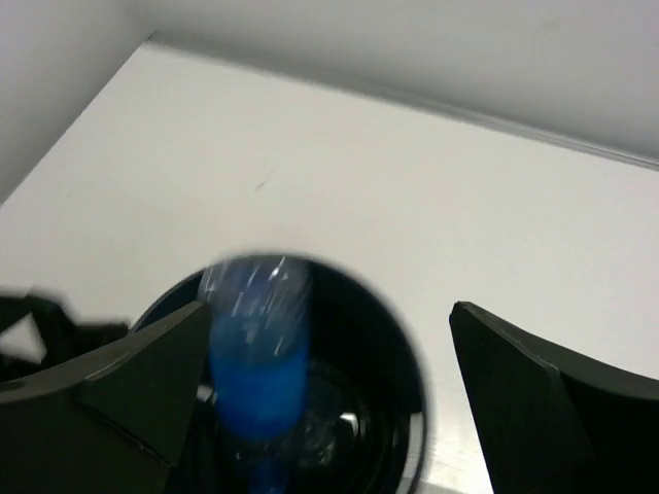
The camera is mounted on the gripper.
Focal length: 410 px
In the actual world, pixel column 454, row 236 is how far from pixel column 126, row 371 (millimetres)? Close to 508 mm.
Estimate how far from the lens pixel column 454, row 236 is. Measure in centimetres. Around 54.9 cm.
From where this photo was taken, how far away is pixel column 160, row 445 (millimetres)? Its depth is about 105 mm.
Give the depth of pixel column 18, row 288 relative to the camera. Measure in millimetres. I'd say 543 mm.
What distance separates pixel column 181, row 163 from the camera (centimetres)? Pixel column 181, row 163 sits about 63.1 cm away.
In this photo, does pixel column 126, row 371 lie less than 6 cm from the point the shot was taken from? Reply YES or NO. NO.
